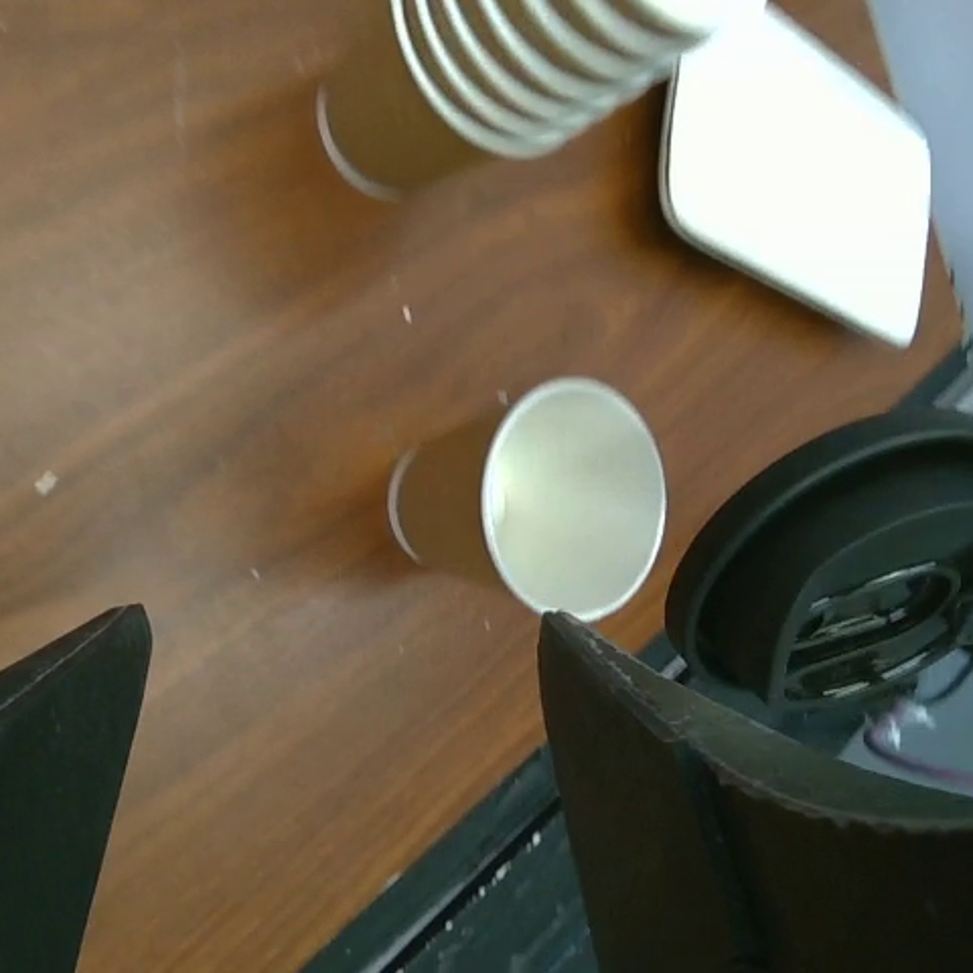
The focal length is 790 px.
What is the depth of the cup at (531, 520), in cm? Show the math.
Real span ≈ 10.0 cm
Edges: (436, 568), (659, 457)
Span in pixels = √((659 - 436)² + (568 - 457)²) = 249 px
Distance = focal length × real span / span in pixels = 790 × 10.0 / 249 = 31.7 cm
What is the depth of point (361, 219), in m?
0.355
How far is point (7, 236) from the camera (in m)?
0.284
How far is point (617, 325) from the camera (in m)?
0.432
